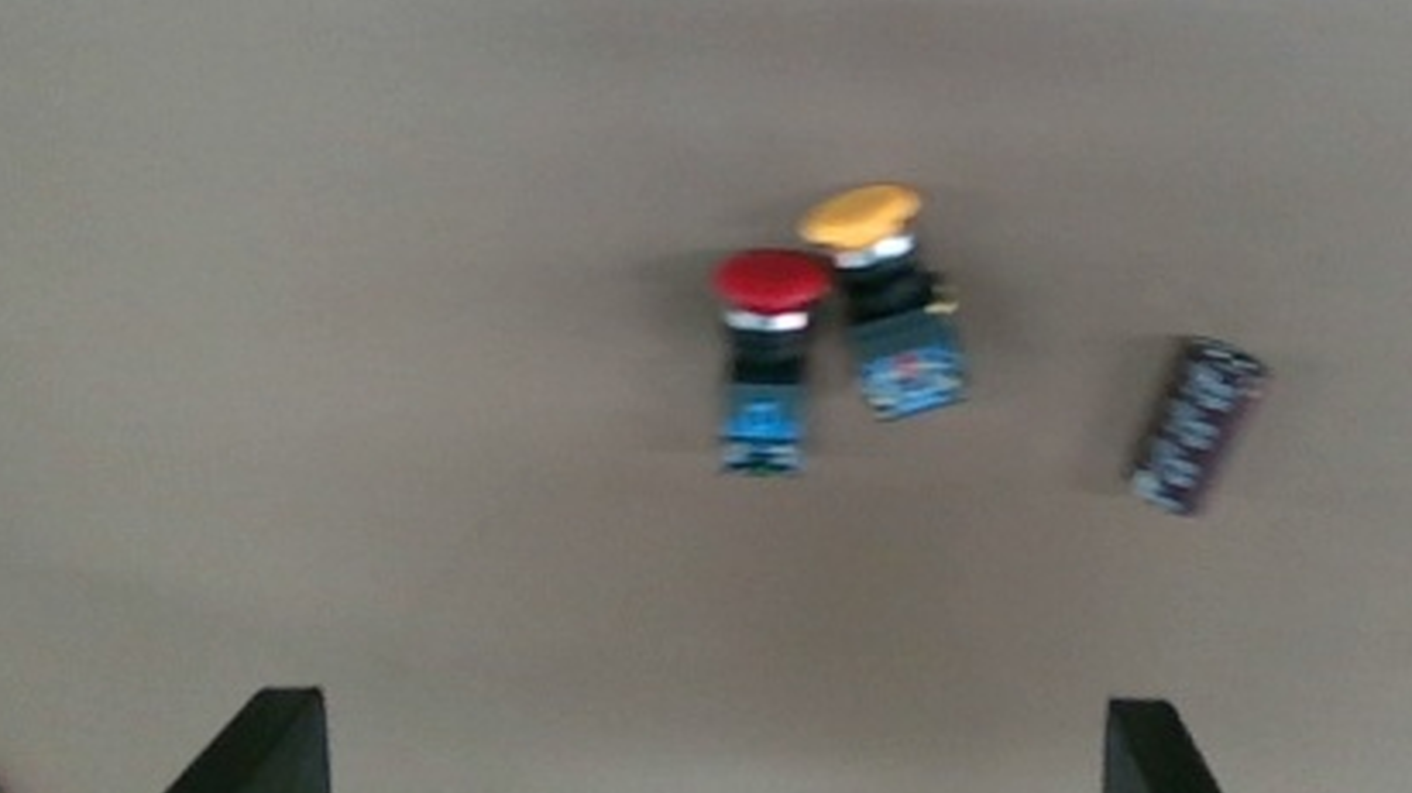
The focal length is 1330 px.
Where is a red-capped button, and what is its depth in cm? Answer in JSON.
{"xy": [764, 279], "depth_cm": 46.7}
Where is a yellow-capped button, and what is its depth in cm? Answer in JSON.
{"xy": [857, 217], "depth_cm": 46.1}
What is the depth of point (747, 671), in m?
0.55
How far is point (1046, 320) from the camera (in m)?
0.50
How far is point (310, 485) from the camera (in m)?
0.53
